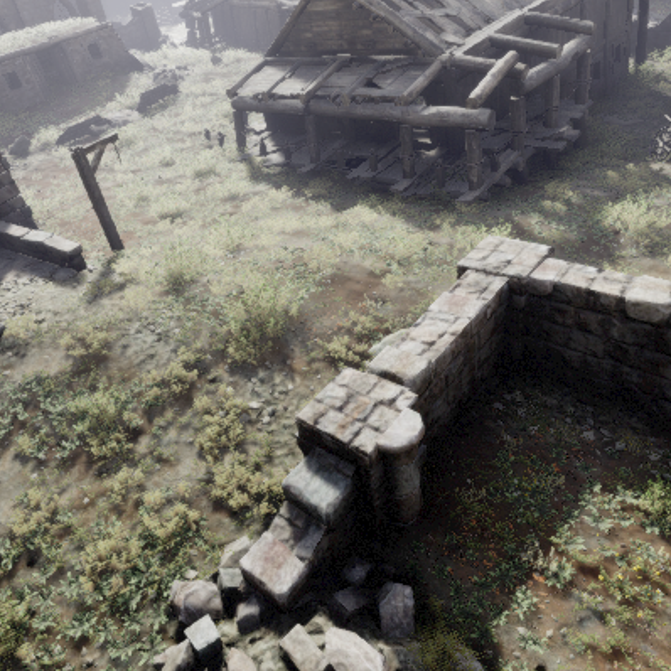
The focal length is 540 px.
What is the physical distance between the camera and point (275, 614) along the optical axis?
7268 mm

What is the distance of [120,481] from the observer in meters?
9.22

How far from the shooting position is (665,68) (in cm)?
2966

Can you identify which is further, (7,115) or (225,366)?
(7,115)

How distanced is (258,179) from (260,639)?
56.2 ft

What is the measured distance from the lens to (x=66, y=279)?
13934 millimetres

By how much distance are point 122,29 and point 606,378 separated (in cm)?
4369

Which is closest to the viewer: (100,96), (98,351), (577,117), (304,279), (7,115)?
(98,351)

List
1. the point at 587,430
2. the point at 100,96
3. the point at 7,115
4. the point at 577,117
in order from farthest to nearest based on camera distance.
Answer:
the point at 100,96, the point at 7,115, the point at 577,117, the point at 587,430

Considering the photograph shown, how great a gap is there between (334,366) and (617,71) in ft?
81.3

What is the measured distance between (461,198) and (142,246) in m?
9.88

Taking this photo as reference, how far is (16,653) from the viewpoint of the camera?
6998 mm

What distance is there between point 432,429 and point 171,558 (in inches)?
183

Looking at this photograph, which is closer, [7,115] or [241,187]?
[241,187]

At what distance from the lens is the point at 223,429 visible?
33.7 ft

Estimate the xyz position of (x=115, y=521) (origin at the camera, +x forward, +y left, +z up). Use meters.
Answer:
(8.63, 3.60, -3.00)

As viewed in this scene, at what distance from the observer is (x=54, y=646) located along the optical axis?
711 cm

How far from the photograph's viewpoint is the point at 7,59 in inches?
1017

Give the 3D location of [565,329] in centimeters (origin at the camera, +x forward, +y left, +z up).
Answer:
(1034, -408, 15)

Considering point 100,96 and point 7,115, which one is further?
point 100,96

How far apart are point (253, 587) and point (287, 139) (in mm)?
20030

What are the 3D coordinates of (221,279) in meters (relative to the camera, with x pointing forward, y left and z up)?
(13.32, 2.92, 1.45)

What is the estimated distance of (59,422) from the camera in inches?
403
